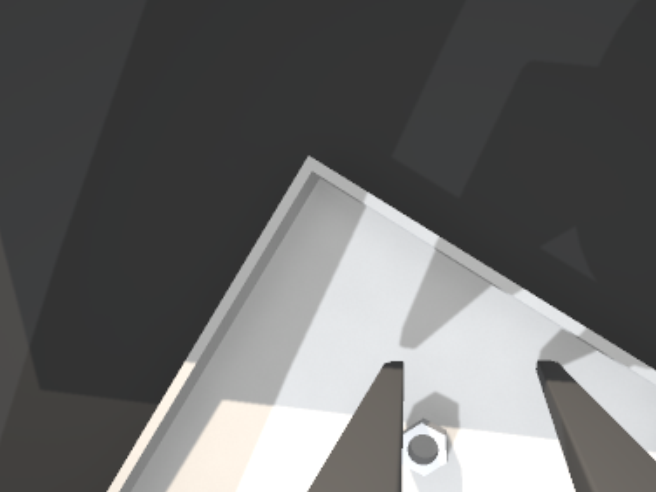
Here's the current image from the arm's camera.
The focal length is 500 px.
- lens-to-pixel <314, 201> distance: 15.4 centimeters
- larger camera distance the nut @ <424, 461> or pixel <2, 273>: pixel <2, 273>
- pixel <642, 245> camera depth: 12.8 centimeters
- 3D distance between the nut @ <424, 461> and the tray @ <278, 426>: 4.5 centimeters
